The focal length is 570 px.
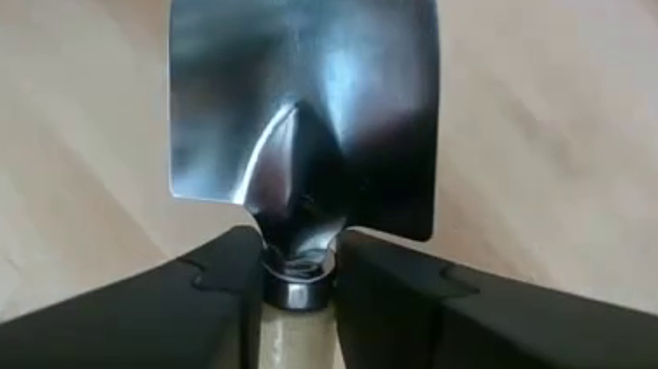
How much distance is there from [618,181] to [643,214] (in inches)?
0.47

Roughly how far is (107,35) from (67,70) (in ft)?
0.055

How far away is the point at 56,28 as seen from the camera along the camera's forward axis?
15.9cm

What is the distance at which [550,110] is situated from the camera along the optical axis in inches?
6.58

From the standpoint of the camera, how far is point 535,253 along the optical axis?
176mm

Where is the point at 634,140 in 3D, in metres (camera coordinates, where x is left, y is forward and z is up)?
(-0.083, 0.169, 0.013)

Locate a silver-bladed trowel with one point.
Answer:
(300, 51)

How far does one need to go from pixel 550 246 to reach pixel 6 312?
0.174 m

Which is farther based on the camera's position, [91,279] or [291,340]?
[91,279]

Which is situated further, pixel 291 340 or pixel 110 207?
pixel 110 207

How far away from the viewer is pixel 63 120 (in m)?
0.165

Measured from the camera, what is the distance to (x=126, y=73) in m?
0.162

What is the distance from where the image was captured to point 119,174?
0.169m

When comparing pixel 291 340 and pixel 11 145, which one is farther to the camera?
pixel 11 145

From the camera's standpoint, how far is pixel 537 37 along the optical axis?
163 millimetres

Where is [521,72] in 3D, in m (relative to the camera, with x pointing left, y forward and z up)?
(-0.052, 0.165, 0.031)

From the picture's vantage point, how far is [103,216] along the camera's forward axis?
172mm

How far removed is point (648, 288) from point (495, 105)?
0.070 metres
